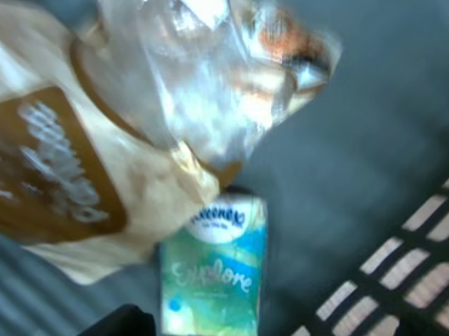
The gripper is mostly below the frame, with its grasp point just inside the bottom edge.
Compared with the fingertips, the mint-green packet sits off to the side by 3.1 centimetres to the left.
Along the tool axis, the mint-green packet sits beyond the tool tip by 10.3 centimetres.
